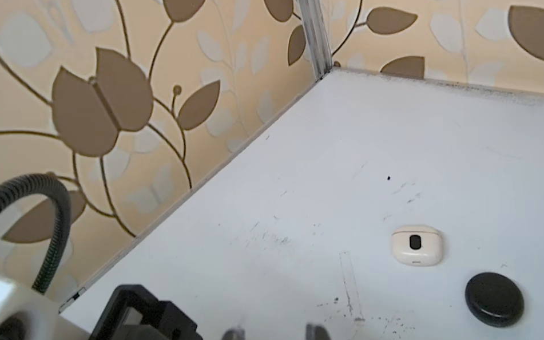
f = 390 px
Q1. Depth estimate for the spot at pixel <114, 201>, please.
A1. Roughly 63.7 cm.

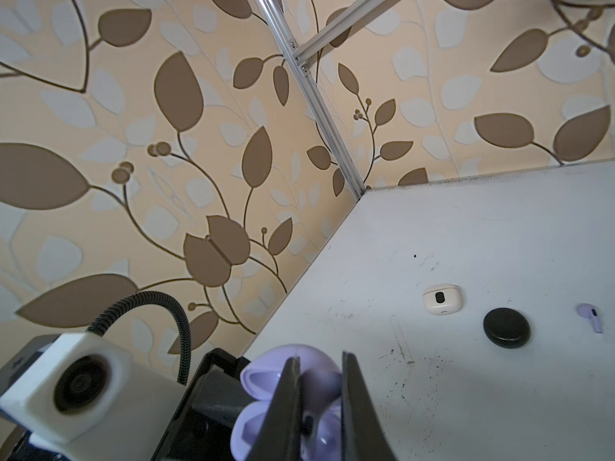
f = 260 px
Q2. Depth estimate for the spot at pixel <488, 110>, please.
A2. Roughly 51.8 cm.

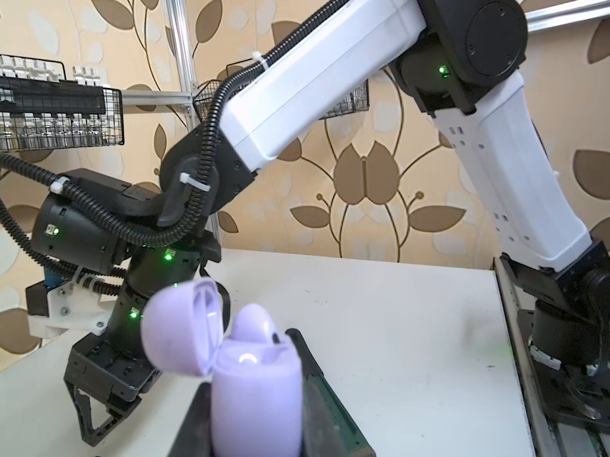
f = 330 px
Q3. Depth estimate for the spot at pixel <518, 205>, please.
A3. Roughly 33.9 cm.

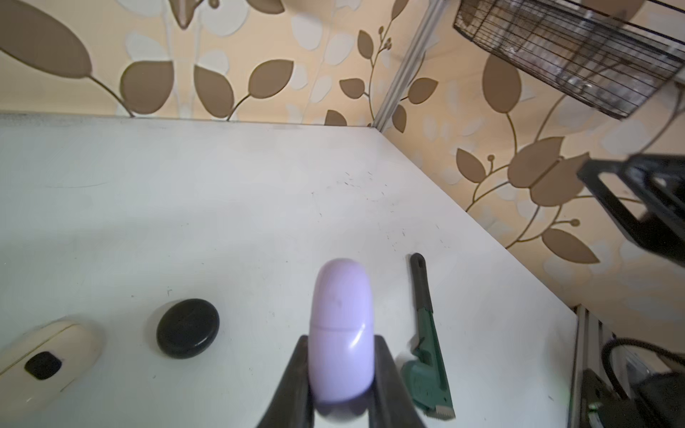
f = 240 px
Q4. Depth estimate for the spot at pixel <519, 138>, please.
A4. Roughly 59.4 cm.

